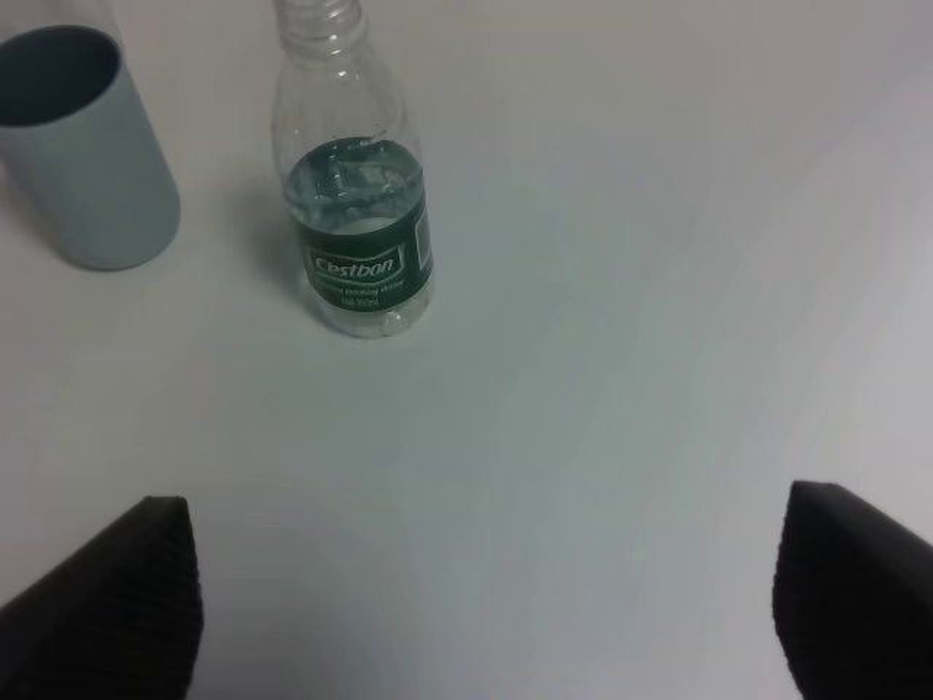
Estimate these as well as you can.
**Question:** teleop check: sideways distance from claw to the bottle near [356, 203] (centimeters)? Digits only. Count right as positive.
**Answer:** -4.0

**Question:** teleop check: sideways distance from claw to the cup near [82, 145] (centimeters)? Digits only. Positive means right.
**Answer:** -16.0

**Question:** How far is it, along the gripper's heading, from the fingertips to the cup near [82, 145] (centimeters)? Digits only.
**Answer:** 29.5

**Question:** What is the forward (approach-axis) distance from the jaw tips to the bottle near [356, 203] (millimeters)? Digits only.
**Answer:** 249

